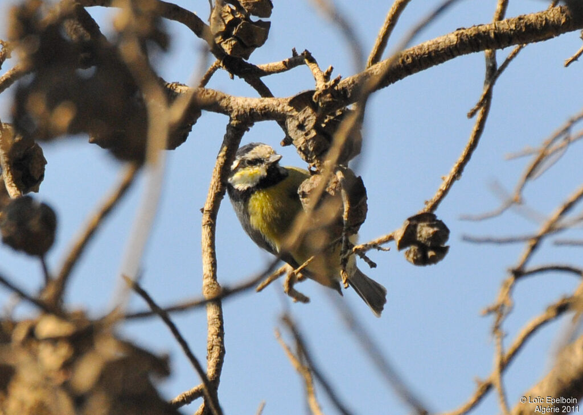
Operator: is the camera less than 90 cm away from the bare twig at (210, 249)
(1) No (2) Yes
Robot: 2
